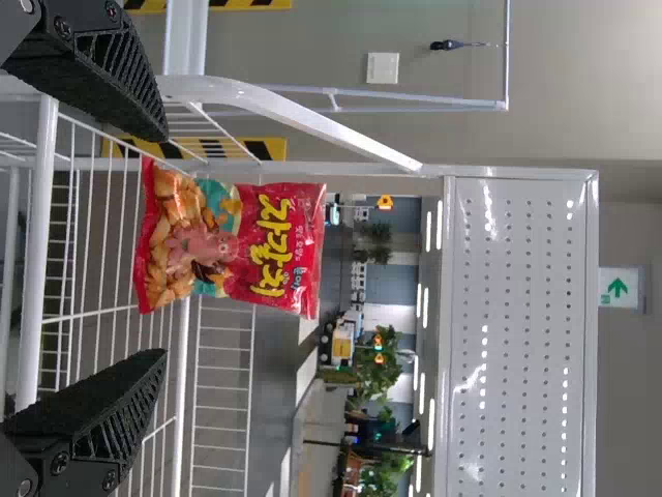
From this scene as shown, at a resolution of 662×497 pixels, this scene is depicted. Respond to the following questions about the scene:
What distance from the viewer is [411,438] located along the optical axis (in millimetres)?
5784

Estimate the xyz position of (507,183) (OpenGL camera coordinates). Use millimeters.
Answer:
(227, 78, -518)

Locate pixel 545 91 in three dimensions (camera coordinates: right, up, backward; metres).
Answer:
(0.789, 0.560, -1.475)

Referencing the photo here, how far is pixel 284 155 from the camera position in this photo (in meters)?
1.609

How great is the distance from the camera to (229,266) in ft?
1.542

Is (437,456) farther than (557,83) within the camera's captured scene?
No

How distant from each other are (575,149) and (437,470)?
1.363m

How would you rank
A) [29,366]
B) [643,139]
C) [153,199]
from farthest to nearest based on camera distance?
[643,139] → [153,199] → [29,366]

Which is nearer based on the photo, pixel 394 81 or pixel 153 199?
pixel 153 199

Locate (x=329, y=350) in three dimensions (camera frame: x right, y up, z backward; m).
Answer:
(-0.016, -2.174, -8.344)

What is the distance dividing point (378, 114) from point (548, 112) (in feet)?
2.036

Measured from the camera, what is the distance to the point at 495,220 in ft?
1.696

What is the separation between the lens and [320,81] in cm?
160.3

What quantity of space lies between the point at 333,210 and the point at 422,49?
10.025ft

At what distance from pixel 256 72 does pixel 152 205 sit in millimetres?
1358

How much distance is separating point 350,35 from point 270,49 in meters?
0.324

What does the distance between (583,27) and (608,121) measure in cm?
35.8

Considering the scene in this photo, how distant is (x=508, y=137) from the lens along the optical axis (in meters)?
1.491

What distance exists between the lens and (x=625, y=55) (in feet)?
4.713

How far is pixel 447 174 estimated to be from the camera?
1.723 feet

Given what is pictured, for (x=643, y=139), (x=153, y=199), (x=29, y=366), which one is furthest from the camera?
(x=643, y=139)

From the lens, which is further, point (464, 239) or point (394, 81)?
point (394, 81)

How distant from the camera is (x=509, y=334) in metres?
0.509
